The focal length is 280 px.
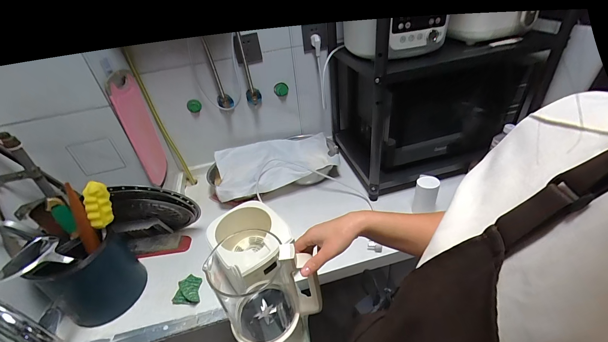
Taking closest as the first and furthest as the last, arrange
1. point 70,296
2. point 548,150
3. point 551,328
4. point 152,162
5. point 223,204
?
point 551,328, point 548,150, point 70,296, point 152,162, point 223,204

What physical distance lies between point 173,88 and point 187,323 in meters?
0.710

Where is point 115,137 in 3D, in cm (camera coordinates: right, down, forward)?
(-48.9, -8.6, 73.1)

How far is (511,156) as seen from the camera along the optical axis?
0.856 ft

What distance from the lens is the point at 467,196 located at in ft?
0.921

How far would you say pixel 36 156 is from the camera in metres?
0.714

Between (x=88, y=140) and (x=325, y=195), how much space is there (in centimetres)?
69.3

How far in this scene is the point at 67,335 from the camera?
0.669 m

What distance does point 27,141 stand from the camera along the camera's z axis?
0.690 metres

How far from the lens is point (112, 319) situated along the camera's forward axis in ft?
2.246

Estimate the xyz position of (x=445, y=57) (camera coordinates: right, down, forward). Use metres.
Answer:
(0.362, -0.291, 0.722)

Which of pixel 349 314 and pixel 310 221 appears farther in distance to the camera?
pixel 349 314

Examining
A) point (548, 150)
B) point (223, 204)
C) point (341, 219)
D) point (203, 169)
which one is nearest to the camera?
point (548, 150)

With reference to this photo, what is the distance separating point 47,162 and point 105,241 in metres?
0.281

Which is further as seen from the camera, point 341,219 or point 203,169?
point 203,169

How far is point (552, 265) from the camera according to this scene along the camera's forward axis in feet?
0.626

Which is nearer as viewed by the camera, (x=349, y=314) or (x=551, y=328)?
(x=551, y=328)

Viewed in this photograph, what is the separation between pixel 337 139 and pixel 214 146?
511 mm

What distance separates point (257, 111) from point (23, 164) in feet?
2.070

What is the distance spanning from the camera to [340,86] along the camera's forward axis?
938 millimetres

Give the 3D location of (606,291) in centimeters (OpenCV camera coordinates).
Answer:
(16.9, 6.7, 15.8)

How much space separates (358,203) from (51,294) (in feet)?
2.667

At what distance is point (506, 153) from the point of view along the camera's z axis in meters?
0.265
